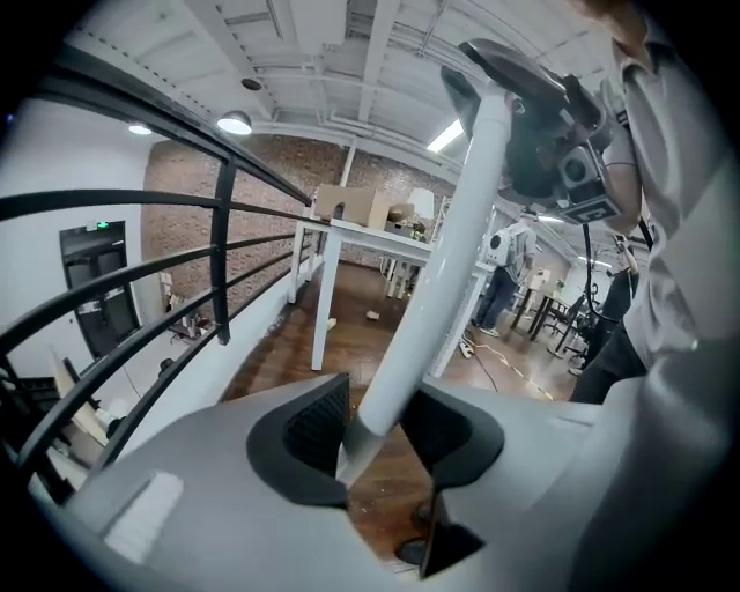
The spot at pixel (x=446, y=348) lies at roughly 98.2 cm from the camera.
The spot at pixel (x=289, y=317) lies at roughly 131.2 cm from the camera.
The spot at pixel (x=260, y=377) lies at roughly 73.5 cm from the camera.
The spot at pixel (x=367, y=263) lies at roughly 381.7 cm from the camera.
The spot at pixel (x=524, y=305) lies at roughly 245.2 cm from the camera.
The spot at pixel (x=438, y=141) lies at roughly 202.0 cm from the camera.
